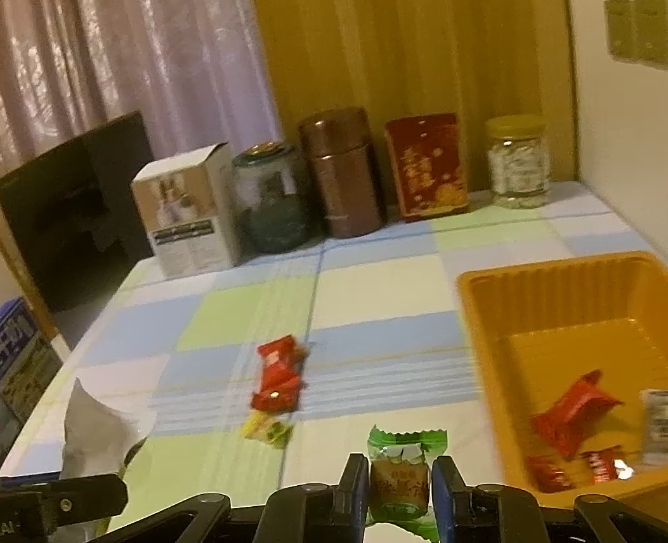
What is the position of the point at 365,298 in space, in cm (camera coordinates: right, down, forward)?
(3.8, 3.3, 58.7)

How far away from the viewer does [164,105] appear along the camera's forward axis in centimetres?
159.0

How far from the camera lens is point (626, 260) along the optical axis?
1.354 ft

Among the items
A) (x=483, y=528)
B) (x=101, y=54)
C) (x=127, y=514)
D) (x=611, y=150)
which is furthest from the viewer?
(x=101, y=54)

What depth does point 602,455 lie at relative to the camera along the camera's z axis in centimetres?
27.9

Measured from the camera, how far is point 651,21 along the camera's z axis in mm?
422

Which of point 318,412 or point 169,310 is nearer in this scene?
point 318,412

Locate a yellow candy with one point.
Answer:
(269, 430)

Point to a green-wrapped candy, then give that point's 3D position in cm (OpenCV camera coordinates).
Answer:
(401, 476), at (1.9, 5.9, 12.7)

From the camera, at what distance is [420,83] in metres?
0.739

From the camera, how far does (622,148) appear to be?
59.3cm

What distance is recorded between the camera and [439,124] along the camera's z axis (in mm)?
677

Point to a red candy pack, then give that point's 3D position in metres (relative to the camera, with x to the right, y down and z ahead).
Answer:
(278, 378), at (-0.057, 0.104, 0.462)

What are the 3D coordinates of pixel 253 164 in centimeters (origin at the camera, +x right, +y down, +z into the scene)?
(-12.7, -16.7, 72.1)

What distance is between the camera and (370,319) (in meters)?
0.543

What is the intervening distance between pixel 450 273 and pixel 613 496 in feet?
1.340

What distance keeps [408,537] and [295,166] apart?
588mm

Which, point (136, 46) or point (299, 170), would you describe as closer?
point (299, 170)

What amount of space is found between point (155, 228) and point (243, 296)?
0.211 metres

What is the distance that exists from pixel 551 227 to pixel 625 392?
35.3cm

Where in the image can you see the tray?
(484, 321)

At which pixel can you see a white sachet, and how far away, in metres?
(666,425), 0.272 metres
